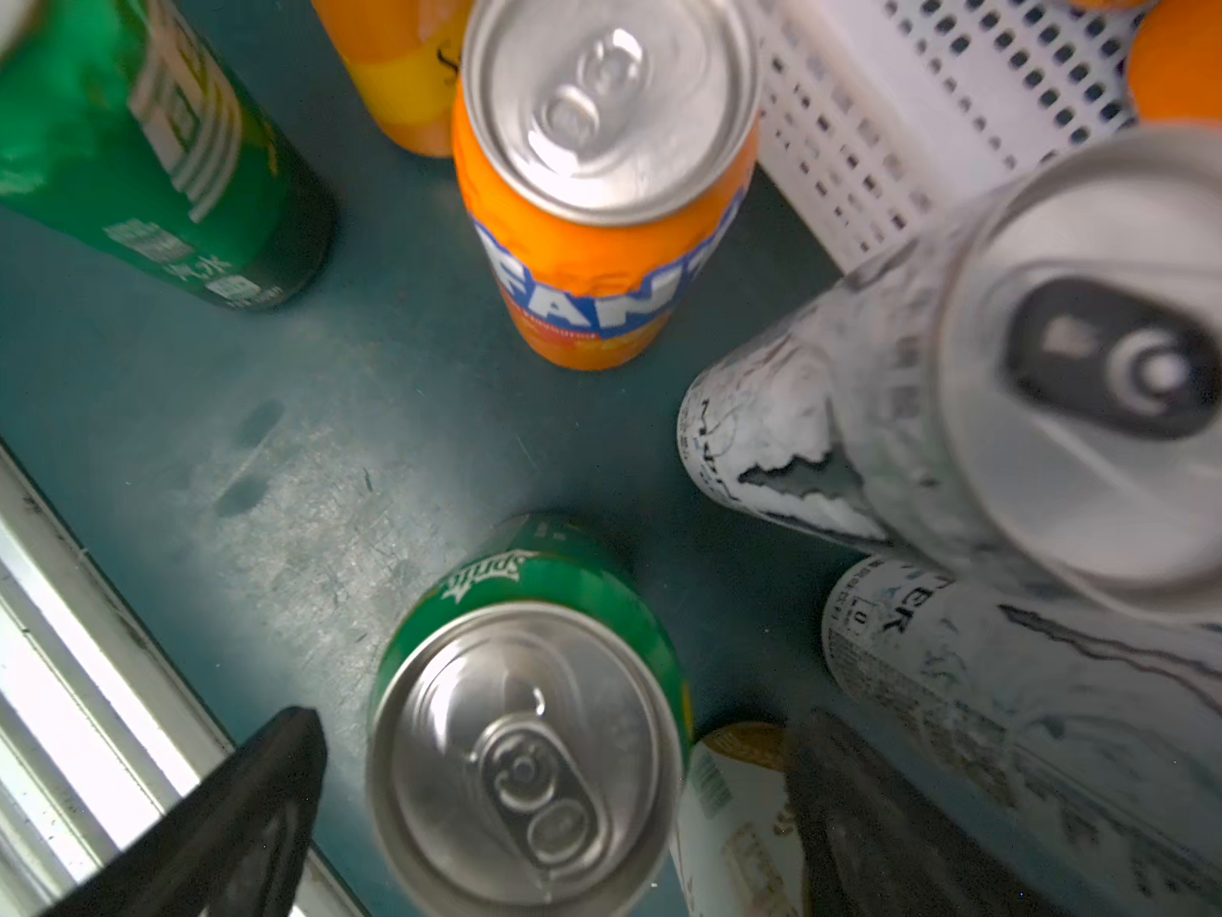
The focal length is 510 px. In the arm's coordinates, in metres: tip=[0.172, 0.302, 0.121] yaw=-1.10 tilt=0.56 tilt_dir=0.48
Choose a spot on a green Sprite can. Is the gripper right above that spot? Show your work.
Green Sprite can: at (526, 755)
Where the gripper would land: (545, 742)
Gap right in the picture ≈ -0.003 m
Gap up in the picture ≈ 0.000 m
Picture right, in the arm's axes = (cos(yaw), sin(yaw)) = (cos(-1.10), sin(-1.10)) = (0.454, -0.891)
Picture up, in the arm's axes = (-sin(yaw), cos(yaw)) = (0.891, 0.454)
Move = gap right * picture right + gap up * picture up = -0.003 * (0.454, -0.891) + 0.000 * (0.891, 0.454) = (-0.001, 0.003) m
Target = tip + move = (0.172, 0.302) + (-0.001, 0.003) = (0.171, 0.305) m
Length of the move = sqrt((-0.001)^2 + 0.003^2) = 0.003 m
Lined up (within 0.02 m)? 0.003 < 0.02, so yes
